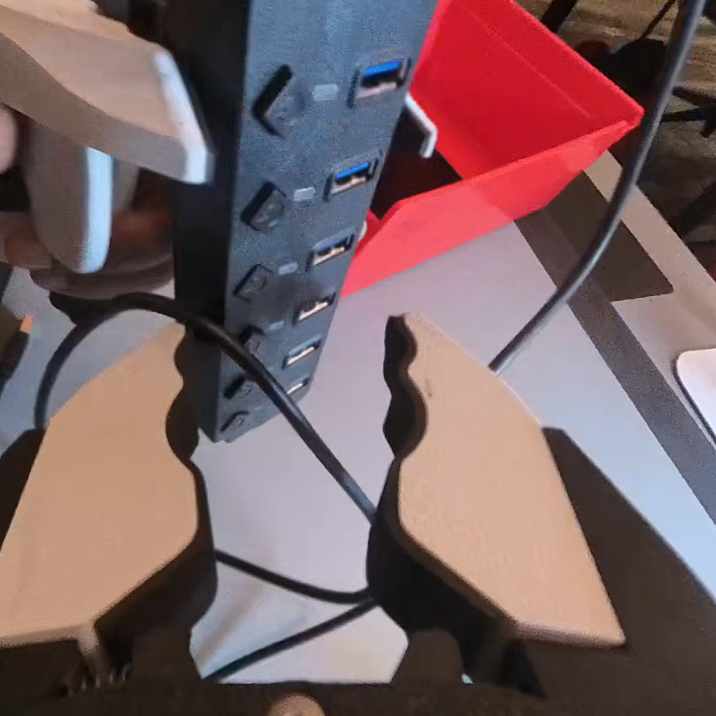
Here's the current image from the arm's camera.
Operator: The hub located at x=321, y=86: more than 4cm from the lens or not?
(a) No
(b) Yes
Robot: b
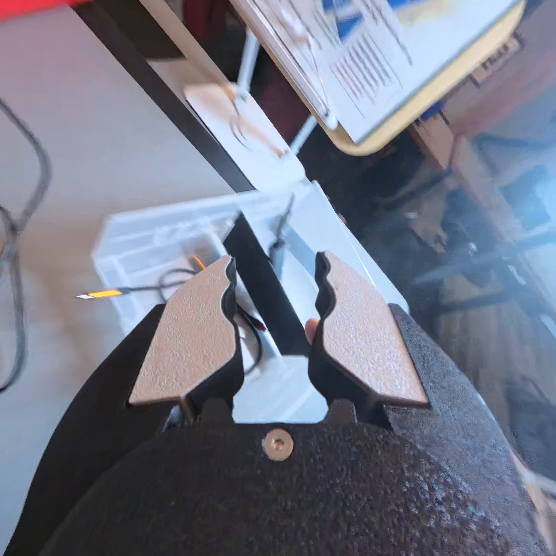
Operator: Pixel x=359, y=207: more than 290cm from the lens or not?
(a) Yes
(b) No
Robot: b
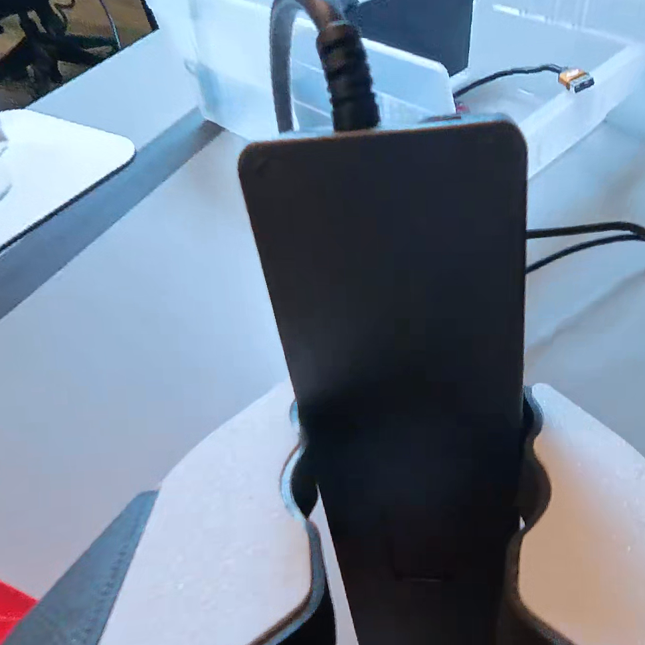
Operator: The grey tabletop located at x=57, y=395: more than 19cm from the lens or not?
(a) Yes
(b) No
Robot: a
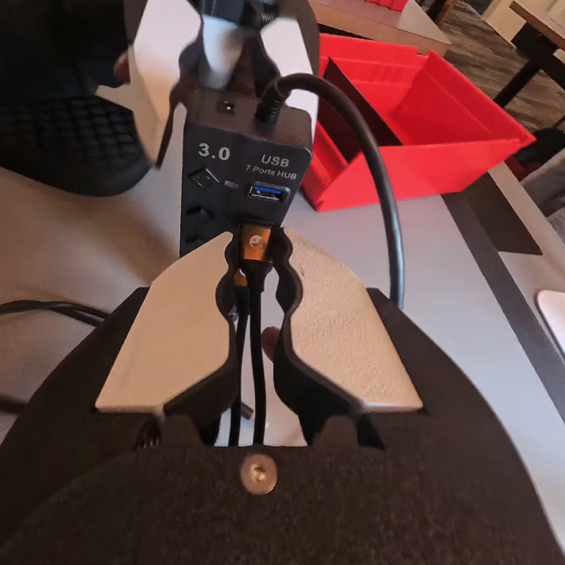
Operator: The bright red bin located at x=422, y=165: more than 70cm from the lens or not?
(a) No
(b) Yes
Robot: a
